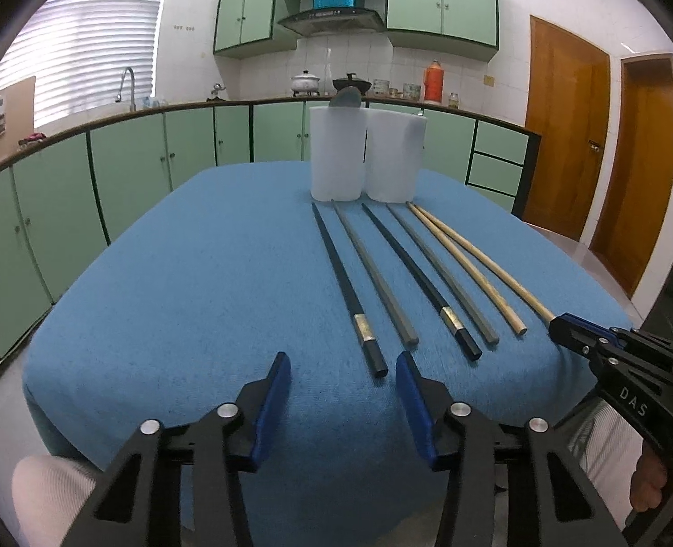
Guess how far the spot at (422, 434) is from the lens. In mm, please. Return JSON.
=> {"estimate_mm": 70}
Seen from the camera, which is farther off, the spot at (194, 434) or the spot at (166, 133)? Return JSON.
=> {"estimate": "spot at (166, 133)"}
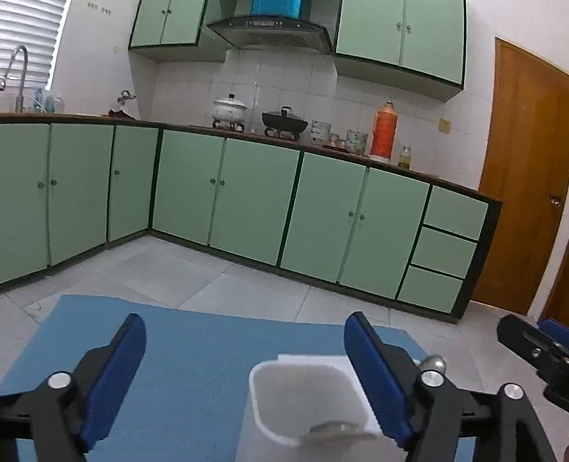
Guess how far the spot at (317, 26) is from the lens. In mm, please. Return JSON.
=> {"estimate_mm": 1513}
Seen from the camera, which is farther off, the spot at (439, 140) or the spot at (197, 430)? Return JSON.
=> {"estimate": "spot at (439, 140)"}
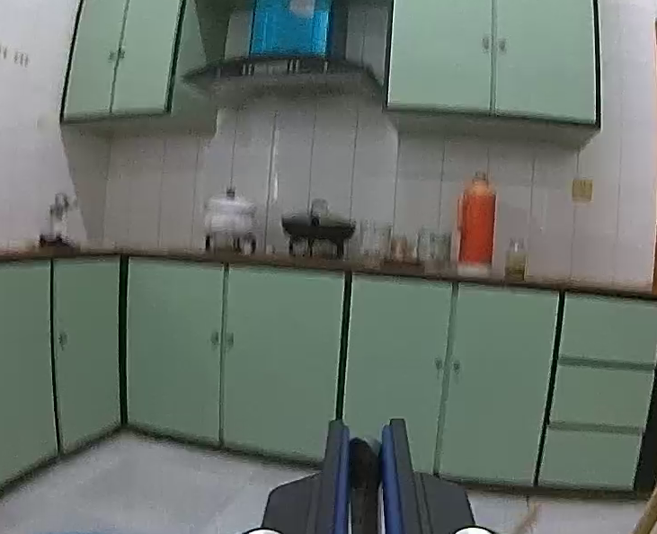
Guess how far the spot at (217, 351) is from the lens. In mm, please. Return JSON.
=> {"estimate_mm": 2006}
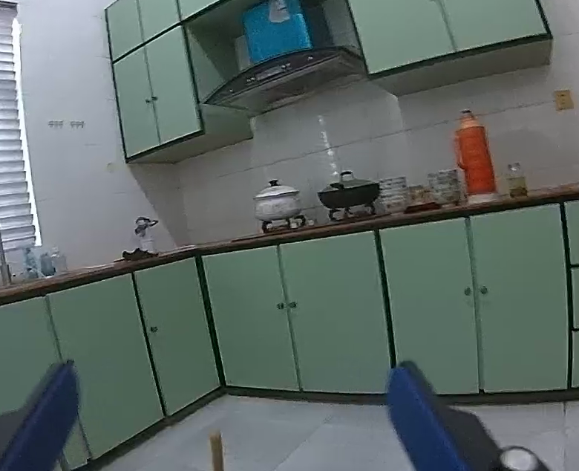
Guess how far the spot at (396, 152) is from the lens. In mm, please. Return JSON.
=> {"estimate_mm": 2158}
